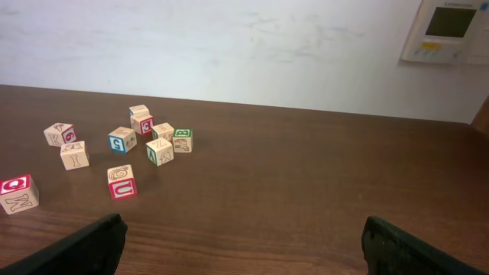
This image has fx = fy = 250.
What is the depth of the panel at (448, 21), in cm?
50.0
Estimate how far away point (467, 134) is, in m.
0.58
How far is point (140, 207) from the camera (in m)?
0.32
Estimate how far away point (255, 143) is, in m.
0.47
